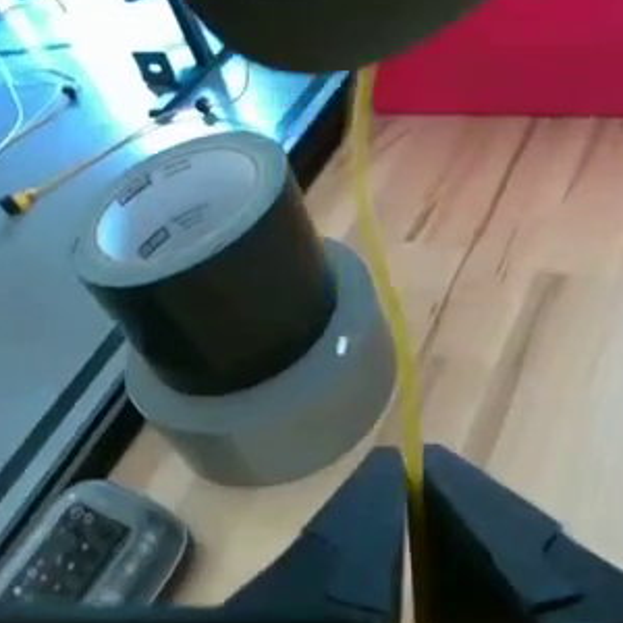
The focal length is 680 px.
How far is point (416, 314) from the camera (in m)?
0.39
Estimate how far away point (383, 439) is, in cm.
33.6
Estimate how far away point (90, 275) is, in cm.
27.9
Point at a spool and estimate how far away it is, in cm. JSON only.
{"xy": [202, 266], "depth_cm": 26.4}
